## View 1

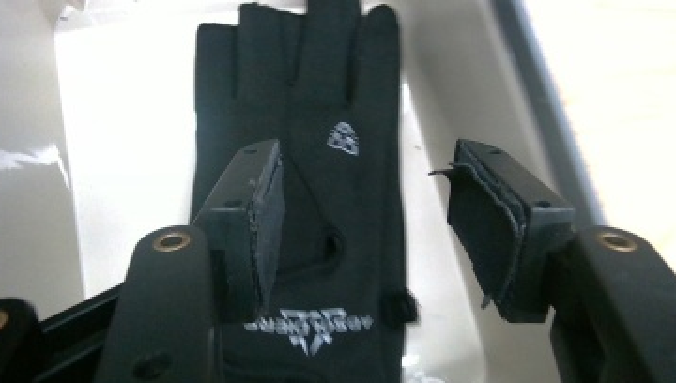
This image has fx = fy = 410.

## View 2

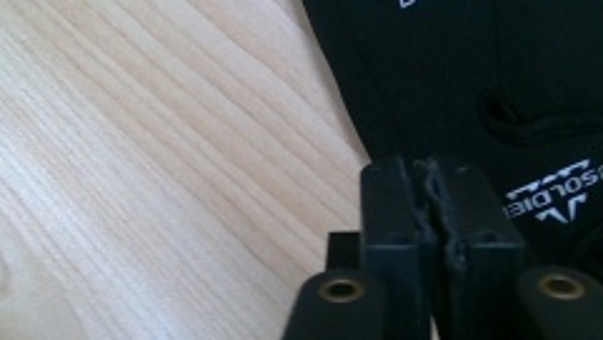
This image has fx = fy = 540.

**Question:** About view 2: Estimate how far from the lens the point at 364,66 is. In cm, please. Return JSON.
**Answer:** {"value_cm": 16.8}

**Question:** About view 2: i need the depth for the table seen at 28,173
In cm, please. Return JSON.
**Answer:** {"value_cm": 17.0}

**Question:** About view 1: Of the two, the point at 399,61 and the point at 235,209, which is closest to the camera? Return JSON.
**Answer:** {"value": "point at 235,209"}

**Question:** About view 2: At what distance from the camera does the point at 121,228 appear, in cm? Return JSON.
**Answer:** {"value_cm": 16.9}

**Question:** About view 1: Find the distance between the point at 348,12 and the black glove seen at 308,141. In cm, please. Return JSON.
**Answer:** {"value_cm": 8.0}

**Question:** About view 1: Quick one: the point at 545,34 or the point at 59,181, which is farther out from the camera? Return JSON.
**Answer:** {"value": "point at 545,34"}

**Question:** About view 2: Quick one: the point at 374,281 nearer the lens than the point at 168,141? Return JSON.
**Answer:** {"value": true}

